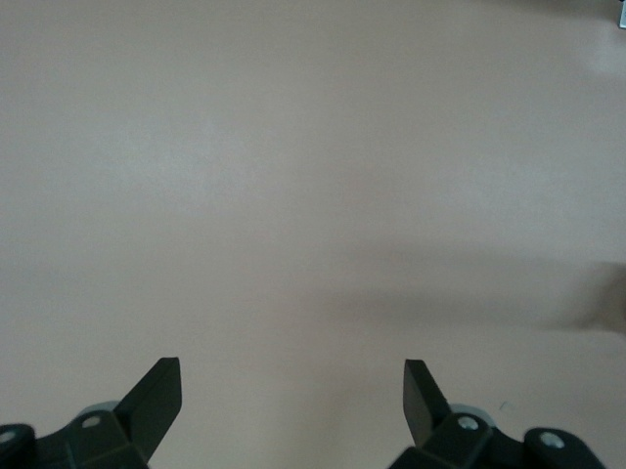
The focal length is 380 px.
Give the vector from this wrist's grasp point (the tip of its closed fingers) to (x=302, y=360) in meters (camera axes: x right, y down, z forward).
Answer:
(-0.012, 0.144, 0.480)

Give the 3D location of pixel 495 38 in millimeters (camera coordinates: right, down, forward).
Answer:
(287, -320, 601)

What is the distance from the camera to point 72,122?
59.2 cm

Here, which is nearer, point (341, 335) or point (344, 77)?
point (344, 77)

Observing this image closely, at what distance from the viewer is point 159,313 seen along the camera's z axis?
0.628 metres

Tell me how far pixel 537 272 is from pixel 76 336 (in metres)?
0.784

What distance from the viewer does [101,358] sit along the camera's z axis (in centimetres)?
63.3

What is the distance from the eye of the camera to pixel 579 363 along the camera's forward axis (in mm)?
660

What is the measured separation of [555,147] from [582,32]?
7.20 inches

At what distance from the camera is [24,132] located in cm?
59.1

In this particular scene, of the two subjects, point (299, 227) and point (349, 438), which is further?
point (349, 438)

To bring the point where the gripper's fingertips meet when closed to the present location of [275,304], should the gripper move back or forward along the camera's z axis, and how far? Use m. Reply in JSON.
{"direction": "forward", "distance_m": 0.469}

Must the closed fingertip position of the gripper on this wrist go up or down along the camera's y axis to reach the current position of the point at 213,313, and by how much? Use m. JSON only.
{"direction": "down", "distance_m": 0.062}

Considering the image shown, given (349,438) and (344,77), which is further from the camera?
(349,438)

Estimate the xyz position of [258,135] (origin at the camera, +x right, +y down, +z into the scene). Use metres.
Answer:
(-0.091, -0.165, 0.604)

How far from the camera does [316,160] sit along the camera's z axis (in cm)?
61.1

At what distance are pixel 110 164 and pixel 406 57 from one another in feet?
1.648

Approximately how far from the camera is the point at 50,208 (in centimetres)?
60.5

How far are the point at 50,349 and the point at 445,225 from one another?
69.1 centimetres

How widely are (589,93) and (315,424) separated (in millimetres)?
720

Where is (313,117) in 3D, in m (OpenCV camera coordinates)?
(-0.004, -0.193, 0.604)

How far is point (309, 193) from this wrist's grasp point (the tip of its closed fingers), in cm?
47.2

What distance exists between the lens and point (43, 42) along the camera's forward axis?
1.900 feet

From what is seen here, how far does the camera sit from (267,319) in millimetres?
635

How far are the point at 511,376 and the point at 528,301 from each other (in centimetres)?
13.7
